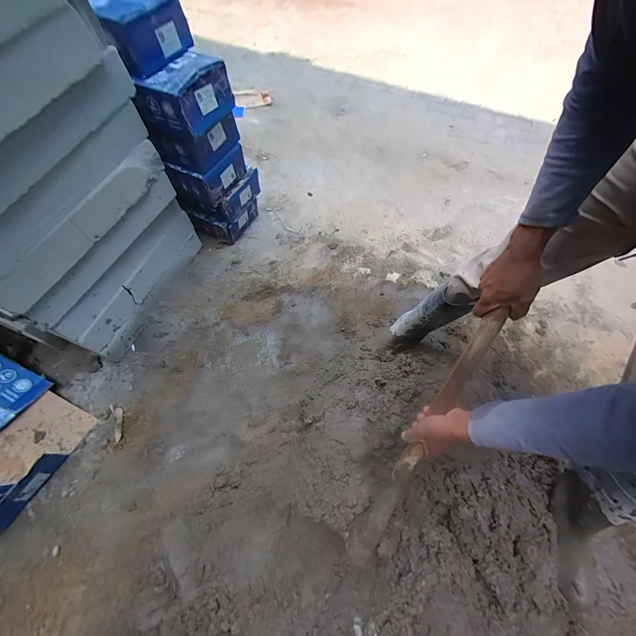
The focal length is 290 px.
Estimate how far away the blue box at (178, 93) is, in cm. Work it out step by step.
Edges: (134, 97), (234, 97)
Real span ~ 29.4 cm
Apparent span = 234 - 134 = 100 px
Depth = focal length * real span / apparent span = 290 * 29.4 / 100 = 85.3 cm
